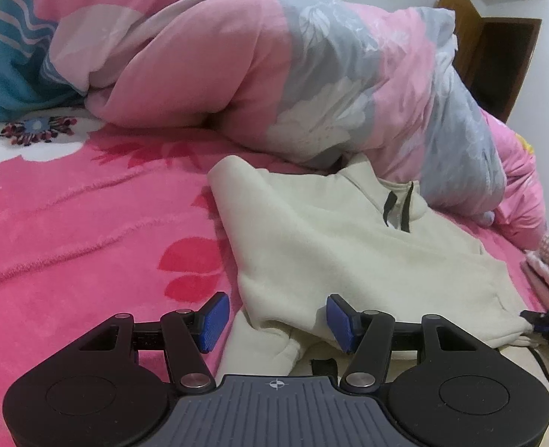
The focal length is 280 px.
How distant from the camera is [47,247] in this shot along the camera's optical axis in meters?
0.147

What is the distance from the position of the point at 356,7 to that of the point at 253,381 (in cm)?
43.2

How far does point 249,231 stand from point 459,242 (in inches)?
13.68

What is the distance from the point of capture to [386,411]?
4.7 centimetres

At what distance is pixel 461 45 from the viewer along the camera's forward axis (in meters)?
1.599

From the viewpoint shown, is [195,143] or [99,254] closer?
[99,254]

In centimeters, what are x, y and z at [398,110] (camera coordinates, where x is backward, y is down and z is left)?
(-33.6, -15.7, -16.9)

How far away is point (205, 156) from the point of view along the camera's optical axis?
12.89 inches

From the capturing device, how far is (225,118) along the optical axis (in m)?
0.355

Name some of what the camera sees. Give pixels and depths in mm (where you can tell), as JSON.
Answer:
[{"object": "brown door", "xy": [496, 58]}, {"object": "pink bed cover", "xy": [90, 231], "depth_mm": 178}, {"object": "cream sweatshirt", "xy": [336, 257]}]

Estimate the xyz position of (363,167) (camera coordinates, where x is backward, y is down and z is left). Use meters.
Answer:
(-0.367, -0.077, -0.122)

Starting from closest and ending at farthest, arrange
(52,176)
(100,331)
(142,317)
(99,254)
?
(100,331)
(142,317)
(99,254)
(52,176)

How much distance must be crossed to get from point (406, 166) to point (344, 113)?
18.5 cm

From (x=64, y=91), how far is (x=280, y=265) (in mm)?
398

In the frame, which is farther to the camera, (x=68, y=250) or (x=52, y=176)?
(x=52, y=176)

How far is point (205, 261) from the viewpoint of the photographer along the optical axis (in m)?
0.197

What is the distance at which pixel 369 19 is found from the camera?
289mm

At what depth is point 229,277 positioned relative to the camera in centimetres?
19.1
